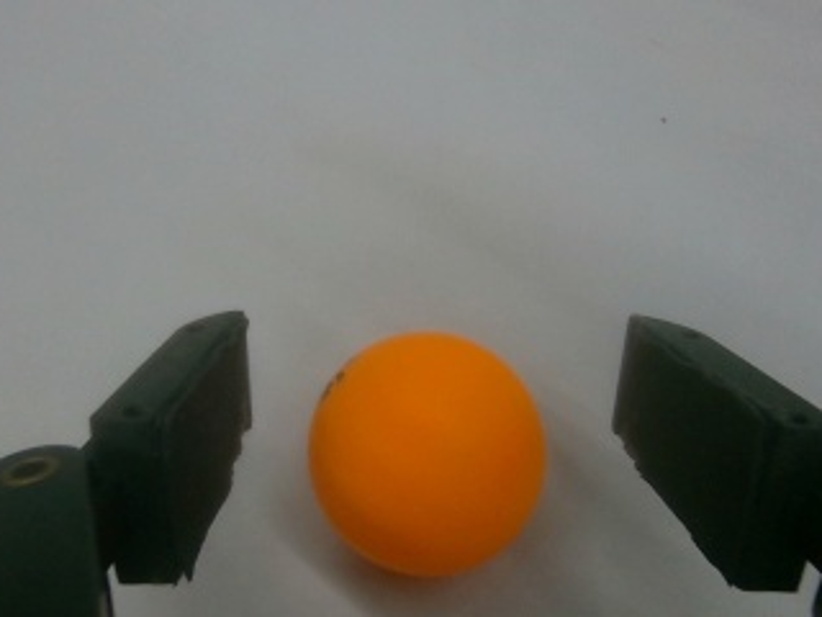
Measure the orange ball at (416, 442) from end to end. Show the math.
True span ≈ 3.9 cm
Opposite edges: (342, 368), (513, 539)
Span in the image = sqrt((513 - 342)^2 + (539 - 368)^2) = 242 px
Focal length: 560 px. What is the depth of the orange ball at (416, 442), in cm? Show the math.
Depth = focal length * true span / span in the image = 560 * 3.9 / 242 = 9.0 cm
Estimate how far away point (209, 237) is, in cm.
14.9
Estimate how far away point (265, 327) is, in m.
0.136
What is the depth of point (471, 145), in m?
0.169
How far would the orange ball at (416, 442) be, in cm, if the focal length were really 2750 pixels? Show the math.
Depth = focal length * true span / span in the image = 2750 * 3.9 / 242 = 44.3 cm
